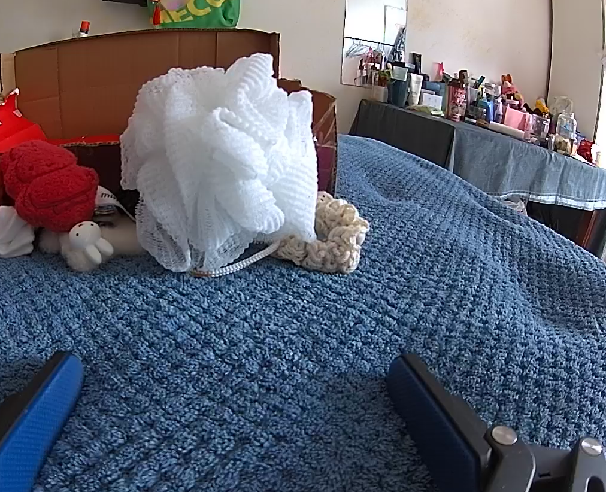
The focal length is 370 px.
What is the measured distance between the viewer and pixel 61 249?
14.7 cm

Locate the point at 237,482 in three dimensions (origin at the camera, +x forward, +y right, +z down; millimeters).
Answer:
(72, -13, 55)

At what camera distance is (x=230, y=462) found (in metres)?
0.076

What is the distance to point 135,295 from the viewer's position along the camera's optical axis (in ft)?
0.436

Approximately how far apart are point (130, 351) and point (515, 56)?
86.39 inches

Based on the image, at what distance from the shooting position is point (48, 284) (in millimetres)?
129

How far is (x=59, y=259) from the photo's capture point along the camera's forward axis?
147 millimetres

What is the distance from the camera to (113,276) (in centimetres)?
14.2

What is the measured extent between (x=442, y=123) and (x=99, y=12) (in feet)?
4.244

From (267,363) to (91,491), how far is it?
65 millimetres

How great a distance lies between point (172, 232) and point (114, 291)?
1.35 inches

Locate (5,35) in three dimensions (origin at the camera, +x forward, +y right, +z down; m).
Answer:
(0.948, -1.166, -0.902)

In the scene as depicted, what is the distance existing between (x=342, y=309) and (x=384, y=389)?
1.68 inches

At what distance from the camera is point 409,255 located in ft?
0.628

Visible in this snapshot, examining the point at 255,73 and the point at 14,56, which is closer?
the point at 255,73

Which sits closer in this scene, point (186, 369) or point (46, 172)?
point (186, 369)

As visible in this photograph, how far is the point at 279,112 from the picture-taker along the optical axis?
14.6 centimetres

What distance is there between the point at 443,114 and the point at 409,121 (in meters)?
0.252

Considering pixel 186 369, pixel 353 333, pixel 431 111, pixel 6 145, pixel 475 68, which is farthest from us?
pixel 475 68

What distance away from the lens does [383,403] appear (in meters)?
0.101

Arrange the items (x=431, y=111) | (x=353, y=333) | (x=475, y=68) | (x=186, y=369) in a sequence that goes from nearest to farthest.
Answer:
(x=186, y=369)
(x=353, y=333)
(x=431, y=111)
(x=475, y=68)

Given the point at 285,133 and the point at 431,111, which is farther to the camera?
the point at 431,111

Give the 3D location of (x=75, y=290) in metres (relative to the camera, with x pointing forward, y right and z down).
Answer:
(0.129, -0.092, 0.018)
